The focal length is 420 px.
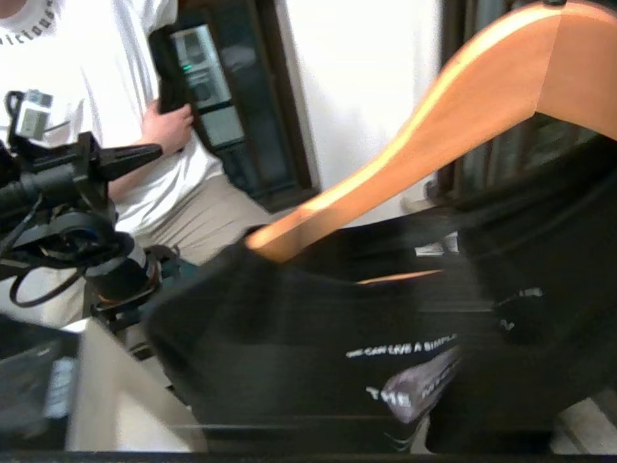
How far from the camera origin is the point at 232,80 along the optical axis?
135.3 cm

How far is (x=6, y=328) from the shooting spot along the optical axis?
27.9cm

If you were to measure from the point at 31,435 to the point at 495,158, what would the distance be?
3.600ft

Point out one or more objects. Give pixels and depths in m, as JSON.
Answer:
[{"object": "white T-shirt", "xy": [86, 76], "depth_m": 0.847}]

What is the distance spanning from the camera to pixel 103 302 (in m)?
0.624

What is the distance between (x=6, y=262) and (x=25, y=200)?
0.297 feet

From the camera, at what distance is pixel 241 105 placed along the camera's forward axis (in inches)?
55.59

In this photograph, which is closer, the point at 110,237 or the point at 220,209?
the point at 110,237

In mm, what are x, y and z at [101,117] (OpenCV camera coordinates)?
(-415, -231, 871)

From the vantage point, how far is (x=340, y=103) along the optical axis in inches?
54.99

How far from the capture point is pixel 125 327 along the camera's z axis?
2.075ft

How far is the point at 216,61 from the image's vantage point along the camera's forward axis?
1.294 metres

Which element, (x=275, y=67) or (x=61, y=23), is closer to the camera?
(x=61, y=23)

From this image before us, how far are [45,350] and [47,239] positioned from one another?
0.282 meters

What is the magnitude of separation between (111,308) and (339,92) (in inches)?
40.09

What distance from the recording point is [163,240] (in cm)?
101.6

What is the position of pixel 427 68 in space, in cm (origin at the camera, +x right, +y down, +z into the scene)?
(37.1, -50.5, 126.3)

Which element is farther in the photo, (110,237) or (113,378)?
(110,237)
